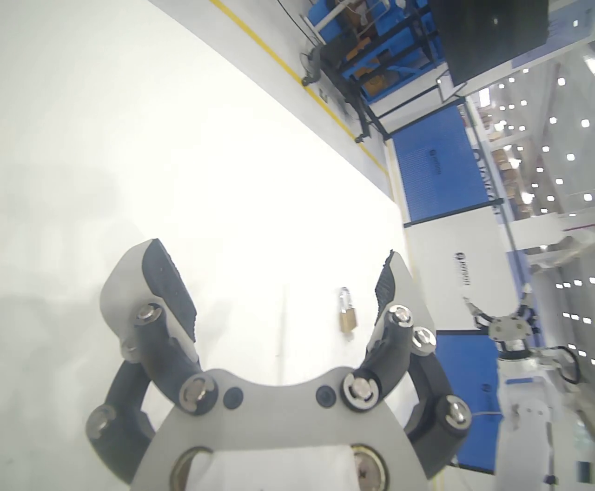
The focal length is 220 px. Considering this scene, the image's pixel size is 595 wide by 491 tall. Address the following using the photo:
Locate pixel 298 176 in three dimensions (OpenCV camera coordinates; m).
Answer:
(0.017, -0.119, 0.386)

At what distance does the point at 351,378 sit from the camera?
0.062 meters

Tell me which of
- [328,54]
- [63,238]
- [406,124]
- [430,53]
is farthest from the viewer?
[406,124]

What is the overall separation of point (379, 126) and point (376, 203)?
3.257m

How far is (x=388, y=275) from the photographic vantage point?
107 mm

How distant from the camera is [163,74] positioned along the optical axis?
0.232 meters

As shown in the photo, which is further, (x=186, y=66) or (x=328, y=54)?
(x=328, y=54)

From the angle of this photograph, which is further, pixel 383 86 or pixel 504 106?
pixel 504 106

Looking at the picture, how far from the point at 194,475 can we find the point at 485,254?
3192 millimetres

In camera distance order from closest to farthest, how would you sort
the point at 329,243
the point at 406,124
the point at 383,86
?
the point at 329,243, the point at 383,86, the point at 406,124

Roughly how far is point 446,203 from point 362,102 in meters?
1.610

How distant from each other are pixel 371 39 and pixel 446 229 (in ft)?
7.442

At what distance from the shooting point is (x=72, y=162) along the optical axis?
16.2 cm

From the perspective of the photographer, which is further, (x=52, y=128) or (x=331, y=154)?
(x=331, y=154)

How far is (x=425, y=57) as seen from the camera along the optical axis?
2474mm

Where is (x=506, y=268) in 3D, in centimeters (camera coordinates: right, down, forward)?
(229.0, 24.5, 220.8)

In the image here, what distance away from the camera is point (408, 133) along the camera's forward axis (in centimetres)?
319.7

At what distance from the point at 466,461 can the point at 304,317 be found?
11.455 ft

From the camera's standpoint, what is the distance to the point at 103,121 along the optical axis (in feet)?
0.599

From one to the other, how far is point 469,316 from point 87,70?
3.278 meters

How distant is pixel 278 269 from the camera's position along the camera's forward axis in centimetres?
30.7

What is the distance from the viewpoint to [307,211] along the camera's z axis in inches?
15.19

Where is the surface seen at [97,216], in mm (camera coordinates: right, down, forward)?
(-151, -22, 169)
